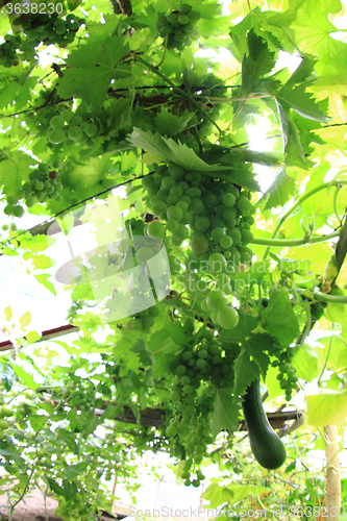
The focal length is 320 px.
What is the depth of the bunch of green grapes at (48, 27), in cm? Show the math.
Opposite edges: (13, 21), (83, 22)
Real size ≈ 11.7 cm
Apparent size = √((83 − 13)² + (22 − 21)²) = 70 px
Distance = focal length × real size ÷ apparent size = 320 × 11.7 ÷ 70 = 53.5 cm
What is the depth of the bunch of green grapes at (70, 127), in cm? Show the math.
Opposite edges: (49, 128), (97, 128)
Real size ≈ 7.7 cm
Apparent size = 97 − 49 = 48 px
Distance = focal length × real size ÷ apparent size = 320 × 7.7 ÷ 48 = 51.3 cm
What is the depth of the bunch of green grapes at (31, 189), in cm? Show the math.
Opposite edges: (8, 215), (56, 170)
Real size ≈ 13.2 cm
Apparent size = √((56 − 8)² + (215 − 170)²) = 66 px
Distance = focal length × real size ÷ apparent size = 320 × 13.2 ÷ 66 = 64.0 cm
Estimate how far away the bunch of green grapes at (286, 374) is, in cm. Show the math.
Opposite edges: (279, 350), (290, 400)
Real size ≈ 11.3 cm
Apparent size = √((290 − 279)² + (400 − 350)²) = 51 px
Distance = focal length × real size ÷ apparent size = 320 × 11.3 ÷ 51 = 70.9 cm
